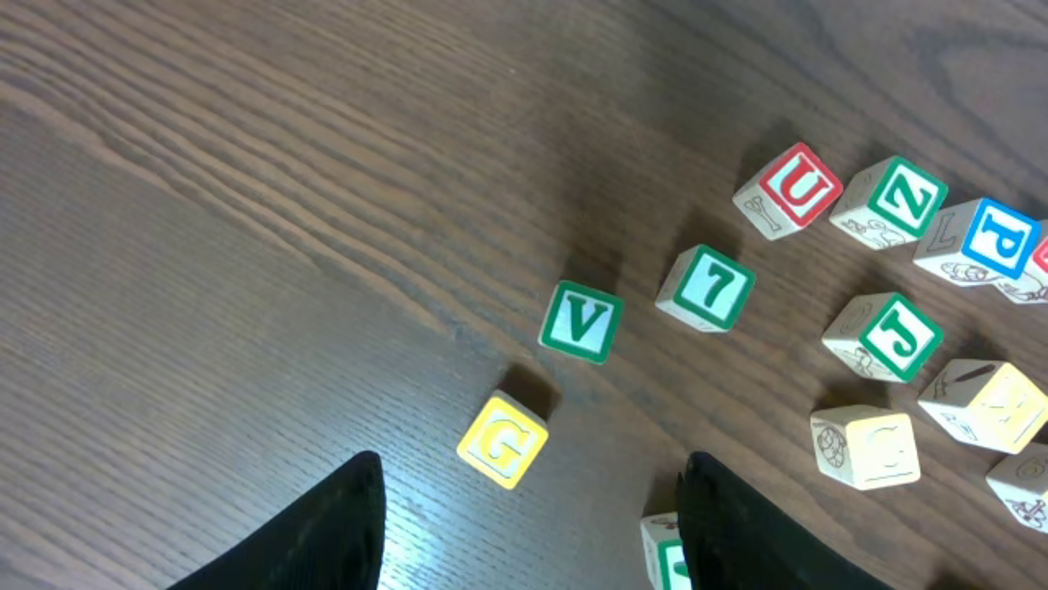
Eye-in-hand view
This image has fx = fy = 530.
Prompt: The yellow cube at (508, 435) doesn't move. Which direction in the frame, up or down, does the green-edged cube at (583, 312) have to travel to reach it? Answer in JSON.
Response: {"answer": "down"}

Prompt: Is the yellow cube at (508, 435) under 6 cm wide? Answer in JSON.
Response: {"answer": true}

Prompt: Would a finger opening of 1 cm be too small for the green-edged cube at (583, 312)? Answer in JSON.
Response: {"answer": true}

